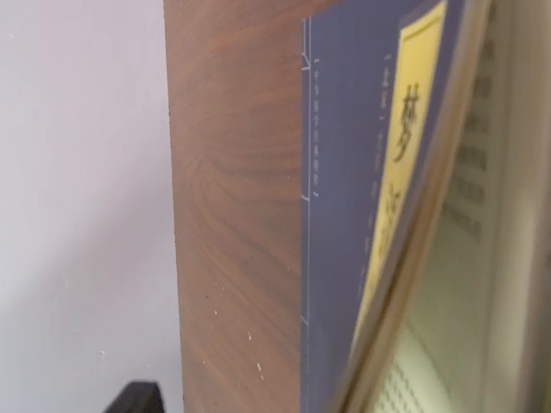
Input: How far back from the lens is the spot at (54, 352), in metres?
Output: approx. 0.563m
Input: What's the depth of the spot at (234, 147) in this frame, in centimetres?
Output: approx. 29.2cm
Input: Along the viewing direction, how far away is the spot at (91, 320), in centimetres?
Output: approx. 57.0cm
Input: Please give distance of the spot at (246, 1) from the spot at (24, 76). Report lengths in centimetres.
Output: approx. 37.8cm
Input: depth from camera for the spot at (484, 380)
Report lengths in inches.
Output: approx. 3.1in
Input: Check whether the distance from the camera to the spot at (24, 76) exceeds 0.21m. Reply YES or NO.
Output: YES
